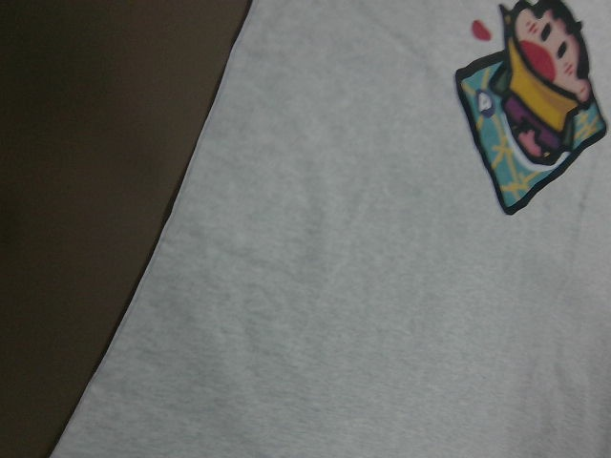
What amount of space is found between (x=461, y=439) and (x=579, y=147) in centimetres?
30.2

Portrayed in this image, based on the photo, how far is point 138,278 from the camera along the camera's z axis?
0.827 feet

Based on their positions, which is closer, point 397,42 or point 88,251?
point 88,251

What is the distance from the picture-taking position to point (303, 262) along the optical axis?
30.1 cm

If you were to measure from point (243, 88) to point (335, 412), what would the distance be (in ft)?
0.768

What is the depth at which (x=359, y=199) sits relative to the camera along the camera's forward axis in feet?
1.044

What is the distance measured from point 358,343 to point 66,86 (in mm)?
247

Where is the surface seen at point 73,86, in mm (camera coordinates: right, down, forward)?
(-120, -75, 228)

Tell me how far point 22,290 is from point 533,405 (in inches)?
17.50

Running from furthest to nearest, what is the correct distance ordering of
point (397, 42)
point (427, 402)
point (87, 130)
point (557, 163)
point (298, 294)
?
point (557, 163) → point (427, 402) → point (397, 42) → point (298, 294) → point (87, 130)

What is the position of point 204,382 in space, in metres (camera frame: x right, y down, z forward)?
(-0.063, 0.093, 0.275)

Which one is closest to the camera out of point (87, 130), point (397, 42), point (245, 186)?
point (87, 130)

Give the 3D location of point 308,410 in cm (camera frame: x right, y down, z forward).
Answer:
(0.2, 12.6, 31.3)

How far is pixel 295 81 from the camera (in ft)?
0.941

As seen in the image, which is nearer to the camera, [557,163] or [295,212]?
[295,212]

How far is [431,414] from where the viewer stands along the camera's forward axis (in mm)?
372

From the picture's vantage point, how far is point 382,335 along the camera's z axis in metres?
0.339

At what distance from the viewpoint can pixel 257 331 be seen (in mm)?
289

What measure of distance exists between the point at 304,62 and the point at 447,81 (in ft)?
0.418

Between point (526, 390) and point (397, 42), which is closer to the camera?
point (397, 42)

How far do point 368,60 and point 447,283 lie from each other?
0.187 metres

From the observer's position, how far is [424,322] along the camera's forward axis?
0.359 metres

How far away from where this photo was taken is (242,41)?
26.8cm
